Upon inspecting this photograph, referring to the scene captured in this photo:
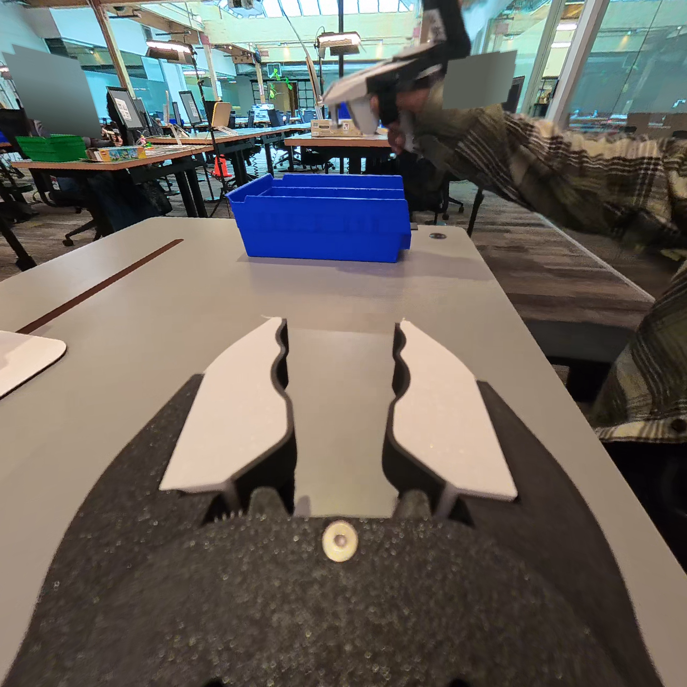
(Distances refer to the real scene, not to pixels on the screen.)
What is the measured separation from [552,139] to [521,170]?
4.3cm

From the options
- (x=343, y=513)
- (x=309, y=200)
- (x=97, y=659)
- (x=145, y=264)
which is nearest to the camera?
(x=97, y=659)

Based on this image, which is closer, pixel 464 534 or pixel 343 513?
pixel 464 534

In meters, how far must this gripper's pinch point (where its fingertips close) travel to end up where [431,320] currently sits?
0.24

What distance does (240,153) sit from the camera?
3.69 metres

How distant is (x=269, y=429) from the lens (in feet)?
0.24

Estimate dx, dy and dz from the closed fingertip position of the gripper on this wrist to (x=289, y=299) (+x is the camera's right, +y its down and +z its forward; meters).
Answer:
(-0.074, -0.051, 0.255)

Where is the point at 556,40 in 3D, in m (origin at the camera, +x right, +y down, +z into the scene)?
(2.586, -3.678, 3.504)

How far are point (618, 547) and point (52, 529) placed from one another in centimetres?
33.8

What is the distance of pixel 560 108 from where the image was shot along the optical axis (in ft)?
10.02

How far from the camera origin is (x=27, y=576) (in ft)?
0.52

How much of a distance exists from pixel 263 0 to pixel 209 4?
0.95 meters

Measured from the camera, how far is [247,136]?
10.094 ft

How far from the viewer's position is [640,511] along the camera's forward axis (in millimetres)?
183

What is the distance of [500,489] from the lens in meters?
0.06

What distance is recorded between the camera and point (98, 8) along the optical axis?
4905 mm

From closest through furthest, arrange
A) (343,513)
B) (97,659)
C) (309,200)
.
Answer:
(97,659) → (343,513) → (309,200)

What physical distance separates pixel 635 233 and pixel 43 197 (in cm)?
360.1

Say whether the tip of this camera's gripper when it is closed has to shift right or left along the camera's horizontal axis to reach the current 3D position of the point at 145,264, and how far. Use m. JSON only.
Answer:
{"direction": "left", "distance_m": 0.339}

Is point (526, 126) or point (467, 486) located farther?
point (526, 126)

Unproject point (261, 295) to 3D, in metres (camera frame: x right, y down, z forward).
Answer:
(-0.115, -0.067, 0.405)

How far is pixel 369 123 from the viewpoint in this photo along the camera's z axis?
1.237ft

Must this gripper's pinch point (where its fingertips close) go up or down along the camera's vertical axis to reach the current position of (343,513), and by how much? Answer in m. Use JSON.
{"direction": "down", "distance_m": 0.118}

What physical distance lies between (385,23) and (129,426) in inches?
290.57

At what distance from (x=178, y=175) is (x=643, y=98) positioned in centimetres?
408.9

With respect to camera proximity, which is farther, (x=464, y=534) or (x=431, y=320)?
(x=431, y=320)

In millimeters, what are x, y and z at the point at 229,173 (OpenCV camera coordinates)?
(-1906, -2831, 4805)
